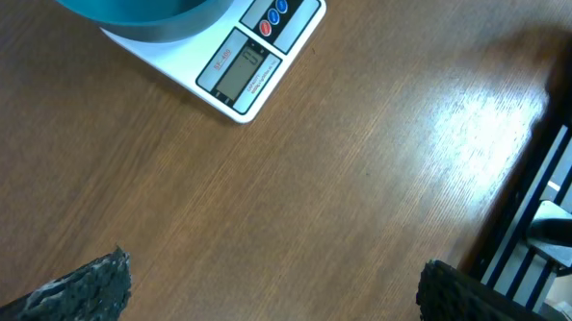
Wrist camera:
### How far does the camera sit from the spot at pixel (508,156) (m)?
Its depth is about 0.328 metres.

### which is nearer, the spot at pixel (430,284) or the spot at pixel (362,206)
It looks like the spot at pixel (430,284) is nearer.

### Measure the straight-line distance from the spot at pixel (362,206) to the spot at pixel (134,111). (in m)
My estimate is 0.242 metres.

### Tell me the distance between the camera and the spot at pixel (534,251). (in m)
That's 0.297 metres.

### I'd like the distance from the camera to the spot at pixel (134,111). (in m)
It's 0.302 metres away.

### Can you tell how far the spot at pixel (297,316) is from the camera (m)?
It's about 0.290 metres away.

